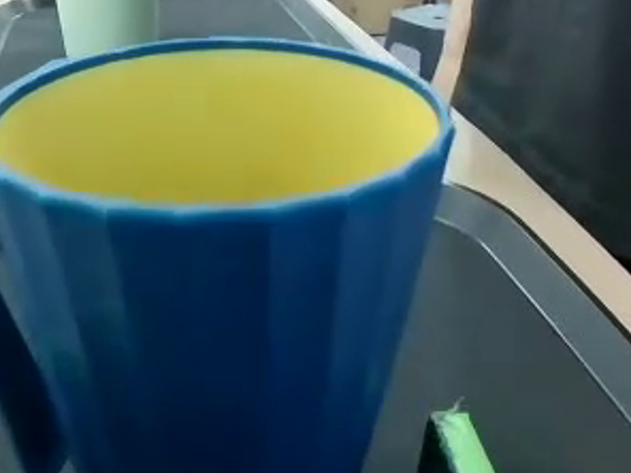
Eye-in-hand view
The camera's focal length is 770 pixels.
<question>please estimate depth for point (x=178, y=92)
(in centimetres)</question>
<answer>15.1 centimetres.</answer>
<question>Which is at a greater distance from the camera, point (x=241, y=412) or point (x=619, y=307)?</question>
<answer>Point (x=619, y=307).</answer>
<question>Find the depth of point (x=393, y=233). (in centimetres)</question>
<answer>11.1 centimetres.</answer>
